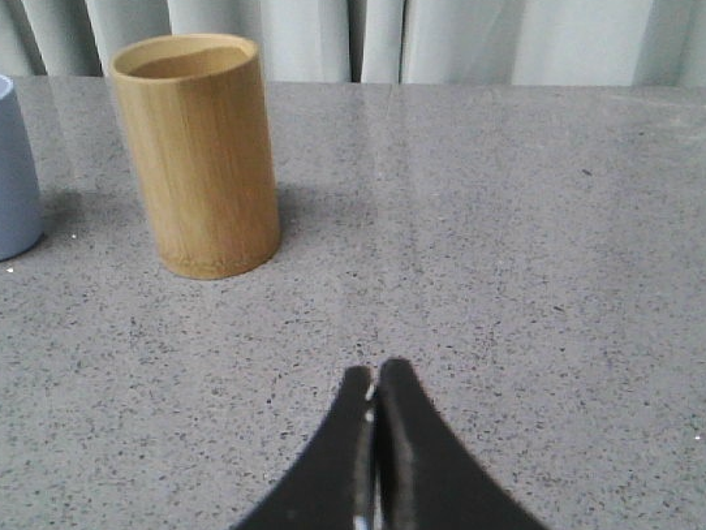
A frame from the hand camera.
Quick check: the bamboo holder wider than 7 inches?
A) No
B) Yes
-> A) No
